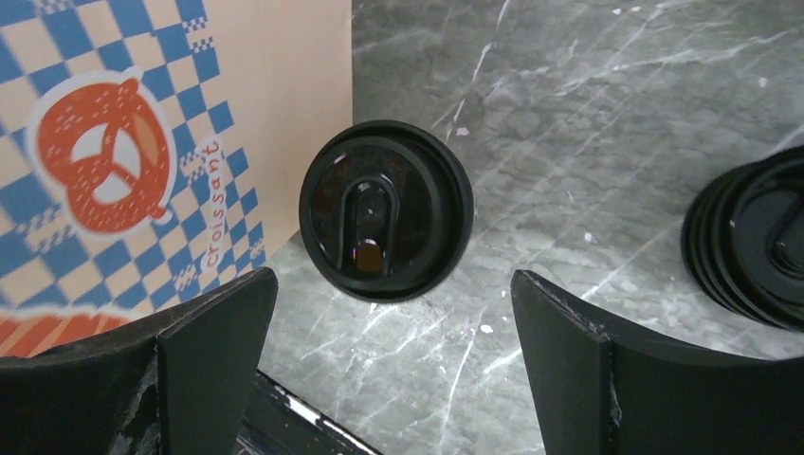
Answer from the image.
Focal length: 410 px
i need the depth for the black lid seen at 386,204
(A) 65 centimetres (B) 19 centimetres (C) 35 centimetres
B

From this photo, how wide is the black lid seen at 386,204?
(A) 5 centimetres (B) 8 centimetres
B

